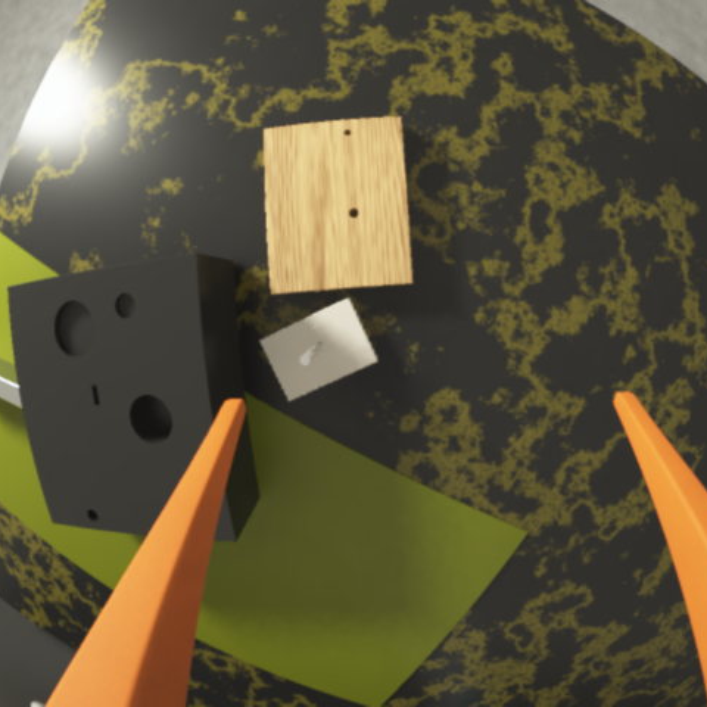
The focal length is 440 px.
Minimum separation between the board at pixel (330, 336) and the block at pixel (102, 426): 18 mm
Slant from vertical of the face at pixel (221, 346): 0°
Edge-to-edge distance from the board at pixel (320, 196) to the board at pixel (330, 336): 7 mm
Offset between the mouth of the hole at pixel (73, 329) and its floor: 6 mm
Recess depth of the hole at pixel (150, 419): 19 mm
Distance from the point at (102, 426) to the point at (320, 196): 211 mm
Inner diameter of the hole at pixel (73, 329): 37 mm
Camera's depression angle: 81°
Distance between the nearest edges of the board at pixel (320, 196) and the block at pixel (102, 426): 30 mm
